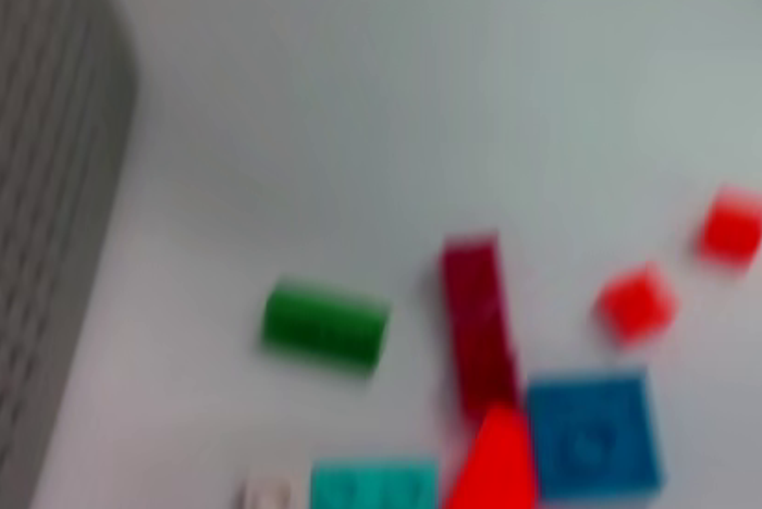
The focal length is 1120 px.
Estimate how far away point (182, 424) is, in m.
0.289
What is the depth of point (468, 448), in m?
0.289
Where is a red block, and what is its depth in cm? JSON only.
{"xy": [635, 306], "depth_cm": 30.4}
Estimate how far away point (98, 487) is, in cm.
28.1
